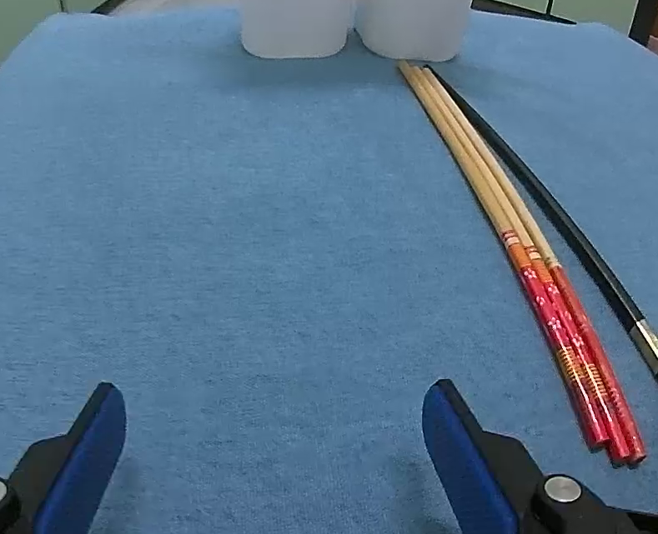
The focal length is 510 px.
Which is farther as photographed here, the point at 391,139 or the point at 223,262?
the point at 391,139

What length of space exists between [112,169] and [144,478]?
0.457 feet

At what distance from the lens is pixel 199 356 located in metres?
0.150

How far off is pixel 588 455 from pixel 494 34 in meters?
0.323

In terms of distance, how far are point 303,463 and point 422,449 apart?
0.034 metres

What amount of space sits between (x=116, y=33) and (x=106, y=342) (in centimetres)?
26.0

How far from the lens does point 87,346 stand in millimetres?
148

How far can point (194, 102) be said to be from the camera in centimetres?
24.8

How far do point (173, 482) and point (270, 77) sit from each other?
0.718ft

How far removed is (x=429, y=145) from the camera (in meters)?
0.235

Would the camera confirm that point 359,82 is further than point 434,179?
Yes

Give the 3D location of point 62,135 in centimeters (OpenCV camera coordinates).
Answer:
(-13.1, -6.6, 22.3)

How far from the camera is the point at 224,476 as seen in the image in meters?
0.126

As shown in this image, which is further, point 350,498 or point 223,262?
point 223,262

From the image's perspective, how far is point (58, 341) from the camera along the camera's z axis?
147 mm

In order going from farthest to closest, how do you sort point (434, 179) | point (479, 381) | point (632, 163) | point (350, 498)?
point (632, 163) → point (434, 179) → point (479, 381) → point (350, 498)

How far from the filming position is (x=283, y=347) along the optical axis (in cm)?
15.5

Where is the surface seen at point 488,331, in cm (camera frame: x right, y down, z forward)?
(5.4, 2.2, 16.6)

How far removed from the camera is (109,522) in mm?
112

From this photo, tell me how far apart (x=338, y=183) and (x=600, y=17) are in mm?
2096

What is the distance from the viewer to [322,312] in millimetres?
166

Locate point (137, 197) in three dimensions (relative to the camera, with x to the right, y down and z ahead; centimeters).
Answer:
(-7.7, -2.8, 19.6)

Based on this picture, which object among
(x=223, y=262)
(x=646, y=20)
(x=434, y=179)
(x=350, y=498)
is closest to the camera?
(x=350, y=498)
